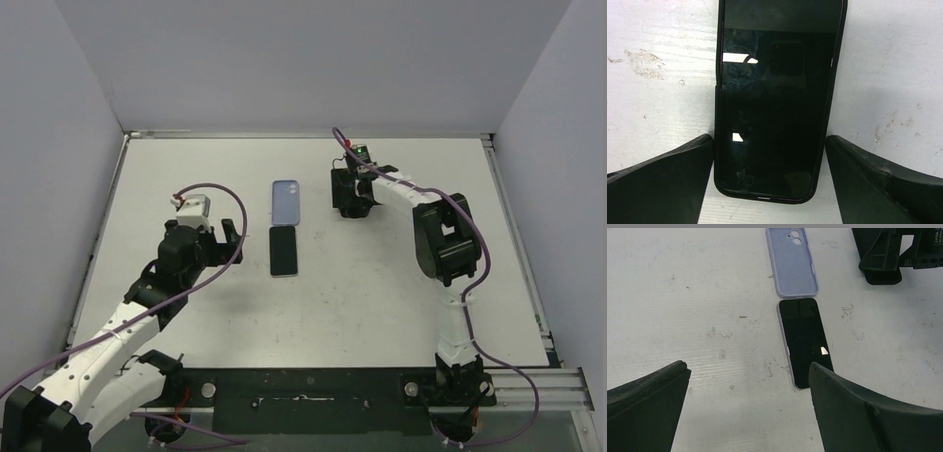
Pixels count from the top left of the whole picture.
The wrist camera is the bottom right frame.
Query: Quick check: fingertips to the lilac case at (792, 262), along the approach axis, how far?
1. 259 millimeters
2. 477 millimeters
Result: 1
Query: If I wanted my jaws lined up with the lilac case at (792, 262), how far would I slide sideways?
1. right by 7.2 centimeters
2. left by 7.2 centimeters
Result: 1
